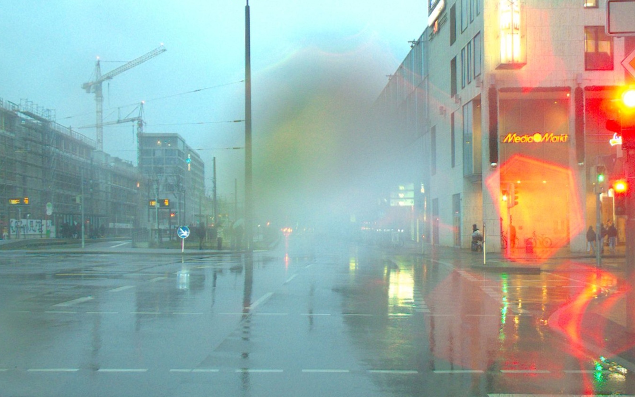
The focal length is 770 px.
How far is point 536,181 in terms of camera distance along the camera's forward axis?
50.5 metres

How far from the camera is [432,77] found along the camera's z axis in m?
61.7

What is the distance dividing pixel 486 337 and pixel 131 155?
73.3ft

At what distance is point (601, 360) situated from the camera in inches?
336

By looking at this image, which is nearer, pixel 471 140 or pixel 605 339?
pixel 605 339

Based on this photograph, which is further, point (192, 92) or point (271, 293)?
point (192, 92)

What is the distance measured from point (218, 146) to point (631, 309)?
31.0 m

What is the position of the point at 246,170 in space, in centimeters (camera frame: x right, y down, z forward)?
(-419, -156, 4579)

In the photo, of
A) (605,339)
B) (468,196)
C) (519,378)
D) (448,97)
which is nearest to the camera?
(519,378)

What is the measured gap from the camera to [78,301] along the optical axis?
14.5 metres

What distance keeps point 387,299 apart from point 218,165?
70.8 feet

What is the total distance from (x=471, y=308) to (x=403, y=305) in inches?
282

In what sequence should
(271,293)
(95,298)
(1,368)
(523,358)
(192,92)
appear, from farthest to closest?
(192,92) > (271,293) > (95,298) > (523,358) > (1,368)

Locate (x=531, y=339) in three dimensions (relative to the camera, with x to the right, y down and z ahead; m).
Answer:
(13.53, 8.49, 47.87)

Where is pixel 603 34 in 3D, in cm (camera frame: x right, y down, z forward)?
(401, -219, 1068)

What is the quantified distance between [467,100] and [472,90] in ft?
4.79

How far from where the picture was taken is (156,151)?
4602 centimetres

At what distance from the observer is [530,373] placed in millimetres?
7901

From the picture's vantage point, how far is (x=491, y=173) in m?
45.0

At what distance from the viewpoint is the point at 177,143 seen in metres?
39.4

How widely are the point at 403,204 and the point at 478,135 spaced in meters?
9.96

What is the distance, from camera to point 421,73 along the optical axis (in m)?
68.1

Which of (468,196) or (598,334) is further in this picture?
(468,196)
